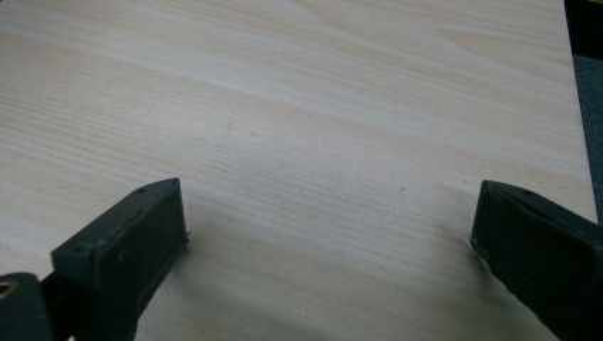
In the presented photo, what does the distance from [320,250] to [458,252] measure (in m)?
0.046

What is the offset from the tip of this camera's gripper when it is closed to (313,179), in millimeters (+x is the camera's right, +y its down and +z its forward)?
(-4, -3, 2)

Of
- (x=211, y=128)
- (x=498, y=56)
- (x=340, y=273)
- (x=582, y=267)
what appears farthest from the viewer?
(x=498, y=56)

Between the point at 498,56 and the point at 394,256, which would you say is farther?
the point at 498,56

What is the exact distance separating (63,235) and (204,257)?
49 mm

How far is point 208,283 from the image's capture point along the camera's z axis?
0.319 ft

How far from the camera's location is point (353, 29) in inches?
5.91

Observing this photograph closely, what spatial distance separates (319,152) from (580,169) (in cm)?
10.1

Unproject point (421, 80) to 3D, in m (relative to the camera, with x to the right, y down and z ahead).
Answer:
(0.053, -0.040, 0.136)

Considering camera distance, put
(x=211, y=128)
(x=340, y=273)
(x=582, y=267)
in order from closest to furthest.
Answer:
(x=582, y=267), (x=340, y=273), (x=211, y=128)

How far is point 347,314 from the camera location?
0.308ft

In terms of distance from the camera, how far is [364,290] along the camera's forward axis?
0.097 metres

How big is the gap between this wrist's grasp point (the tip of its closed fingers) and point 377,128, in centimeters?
3.4

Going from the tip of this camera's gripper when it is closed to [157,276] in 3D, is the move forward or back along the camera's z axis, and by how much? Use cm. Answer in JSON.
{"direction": "back", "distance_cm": 4.3}

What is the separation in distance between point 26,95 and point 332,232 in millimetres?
139

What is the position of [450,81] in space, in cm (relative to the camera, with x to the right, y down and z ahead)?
(6.6, -3.9, 13.6)

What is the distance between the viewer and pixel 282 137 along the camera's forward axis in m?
0.122

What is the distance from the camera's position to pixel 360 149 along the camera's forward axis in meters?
0.120

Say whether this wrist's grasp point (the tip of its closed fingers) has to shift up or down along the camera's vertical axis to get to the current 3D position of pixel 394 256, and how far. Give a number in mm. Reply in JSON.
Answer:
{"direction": "down", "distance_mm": 22}

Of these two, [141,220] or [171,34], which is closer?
[141,220]

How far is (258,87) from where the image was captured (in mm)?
133

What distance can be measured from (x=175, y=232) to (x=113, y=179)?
5.3 cm

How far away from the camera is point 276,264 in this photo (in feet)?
0.328

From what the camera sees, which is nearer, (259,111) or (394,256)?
(394,256)

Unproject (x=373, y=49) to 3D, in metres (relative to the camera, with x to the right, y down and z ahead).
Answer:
(0.034, -0.057, 0.144)

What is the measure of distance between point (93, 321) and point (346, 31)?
0.479 ft

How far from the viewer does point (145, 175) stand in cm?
11.4
